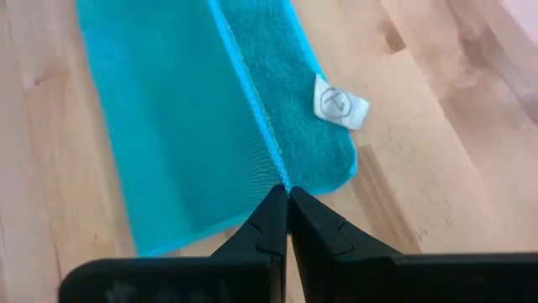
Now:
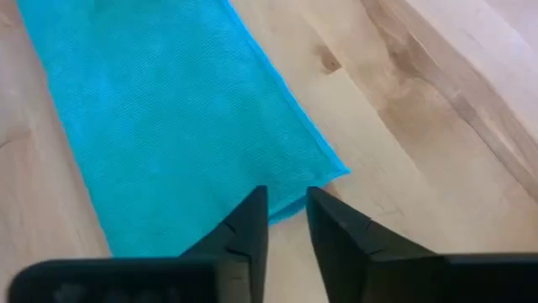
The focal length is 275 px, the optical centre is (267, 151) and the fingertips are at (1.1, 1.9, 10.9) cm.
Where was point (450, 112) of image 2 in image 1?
[517, 109]
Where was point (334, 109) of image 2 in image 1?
[391, 90]
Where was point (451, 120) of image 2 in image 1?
[517, 118]
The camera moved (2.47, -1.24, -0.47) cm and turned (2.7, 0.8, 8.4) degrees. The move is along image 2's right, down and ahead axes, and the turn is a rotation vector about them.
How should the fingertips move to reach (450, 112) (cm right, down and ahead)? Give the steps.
Match in image 1: (517, 109)
Lens distortion: small
Without the rotation = (517, 109) rotated by (-2.7, -0.8, -8.4) degrees = (500, 88)
Shift in x = 500 − 450 = 50 px
Pixels from centre = 500 − 267 = 233 px
Depth = (focal length × move right − pixels from centre × move ahead) ÷ shift = (275 × 2.47 − 233 × (-0.47)) ÷ 50 = (679.25 − (-109.51)) ÷ 50 = 788.76 ÷ 50 = 15.8 cm
Right of the camera = (x − centre x) × depth ÷ focal length = (450 − 267) × 15.8 ÷ 275 = 10.5 cm
Down from the camera = (y − centre y) × depth ÷ focal length = (112 − 151) × 15.8 ÷ 275 = -2.2 cm
From the fingertips = (right, down, depth) − fingertips = (10.5, -2.2, 15.8) − (1.1, 1.9, 10.9) = (9.4, -4.1, 4.9) cm
If I closed now, would that point be between the fingertips? no
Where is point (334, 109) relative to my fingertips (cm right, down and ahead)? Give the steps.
Match in image 1: (391, 90)
Lens distortion: small
Without the rotation = (391, 90) rotated by (-2.7, -0.8, -8.4) degrees = (376, 87)
Shift in x = 376 − 334 = 42 px
Pixels from centre = 376 − 267 = 109 px
Depth = (focal length × move right − pixels from centre × move ahead) ÷ shift = (275 × 2.47 − 109 × (-0.47)) ÷ 42 = (679.25 − (-51.23)) ÷ 42 = 730.48 ÷ 42 = 17.4 cm
Right of the camera = (x − centre x) × depth ÷ focal length = (334 − 267) × 17.4 ÷ 275 = 4.2 cm
Down from the camera = (y − centre y) × depth ÷ focal length = (109 − 151) × 17.4 ÷ 275 = -2.7 cm
From the fingertips = (right, down, depth) − fingertips = (4.2, -2.7, 17.4) − (1.1, 1.9, 10.9) = (3.1, -4.6, 6.5) cm
If I closed now, would that point be between the fingertips? no
